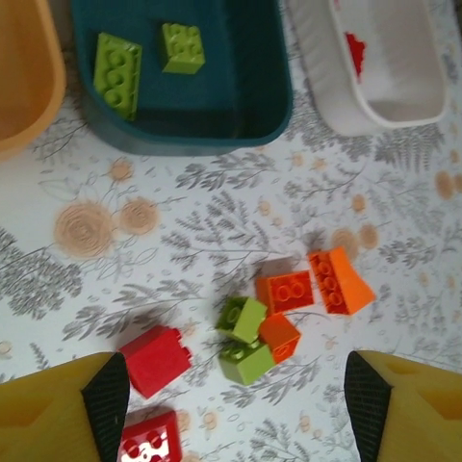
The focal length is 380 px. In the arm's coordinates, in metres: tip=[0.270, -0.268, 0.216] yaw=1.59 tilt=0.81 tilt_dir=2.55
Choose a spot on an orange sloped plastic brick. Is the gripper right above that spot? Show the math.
Orange sloped plastic brick: at (346, 294)
Where the gripper would land: (89, 327)
Gap right in the image ≈ 0.220 m
Gap up in the image ≈ 0.022 m
Image right, in the arm's axes = (cos(yaw), sin(yaw)) = (cos(1.59), sin(1.59)) = (-0.019, 1.000)
Image up, in the arm's axes = (-sin(yaw), cos(yaw)) = (-1.000, -0.019)
Move = gap right × image right + gap up × image up = 0.220 × (-0.019, 1.000) + 0.022 × (-1.000, -0.019) = (-0.026, 0.220) m
Target = tip + move = (0.270, -0.268) + (-0.026, 0.220) = (0.244, -0.048) m
Distance to move = √((-0.026)² + 0.220²) = 0.222 m
Lined up (within 0.02 m)? 0.222 ≥ 0.02, so no
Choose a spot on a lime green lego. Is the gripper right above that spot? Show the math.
Lime green lego: at (182, 53)
Where the gripper would land: (89, 327)
Gap right in the image ≈ 0.054 m
Gap up in the image ≈ 0.214 m
Image right, in the arm's axes = (cos(yaw), sin(yaw)) = (cos(1.59), sin(1.59)) = (-0.019, 1.000)
Image up, in the arm's axes = (-sin(yaw), cos(yaw)) = (-1.000, -0.019)
Move = gap right × image right + gap up × image up = 0.054 × (-0.019, 1.000) + 0.214 × (-1.000, -0.019) = (-0.215, 0.050) m
Target = tip + move = (0.270, -0.268) + (-0.215, 0.050) = (0.055, -0.218) m
Distance to move = √((-0.215)² + 0.050²) = 0.221 m
Lined up (within 0.02 m)? 0.221 ≥ 0.02, so no
